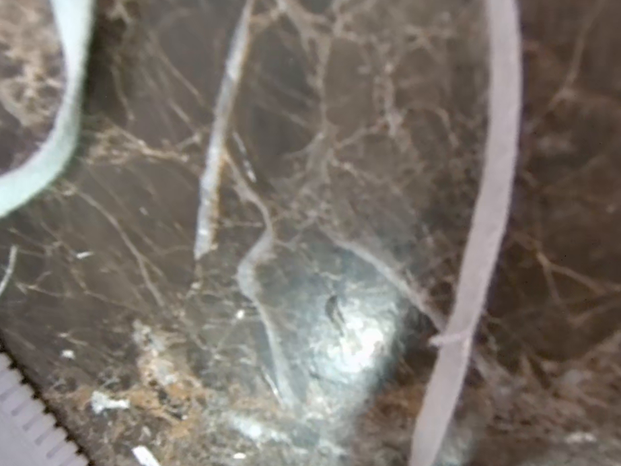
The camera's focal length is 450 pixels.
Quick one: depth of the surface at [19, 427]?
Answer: It's 5.1 inches away.
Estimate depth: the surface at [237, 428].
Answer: Close to 4.3 inches.
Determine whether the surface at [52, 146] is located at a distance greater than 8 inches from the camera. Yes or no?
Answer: No
